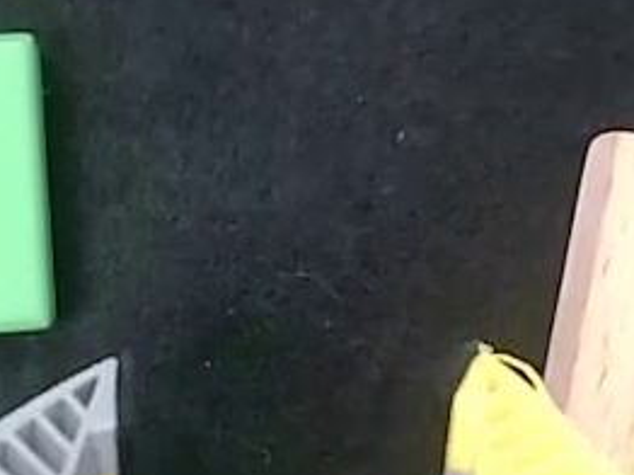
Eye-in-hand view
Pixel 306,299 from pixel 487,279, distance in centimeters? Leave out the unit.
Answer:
2.4
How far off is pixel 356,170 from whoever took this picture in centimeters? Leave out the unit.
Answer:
14.2
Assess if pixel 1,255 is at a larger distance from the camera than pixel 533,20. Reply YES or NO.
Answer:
NO.
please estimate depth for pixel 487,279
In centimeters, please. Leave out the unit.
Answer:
14.5
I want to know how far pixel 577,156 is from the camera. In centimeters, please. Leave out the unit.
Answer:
14.7
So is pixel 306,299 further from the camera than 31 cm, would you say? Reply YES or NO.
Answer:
NO.
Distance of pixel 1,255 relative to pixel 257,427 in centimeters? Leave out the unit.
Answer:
3.9
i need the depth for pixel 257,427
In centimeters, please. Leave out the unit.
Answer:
14.0
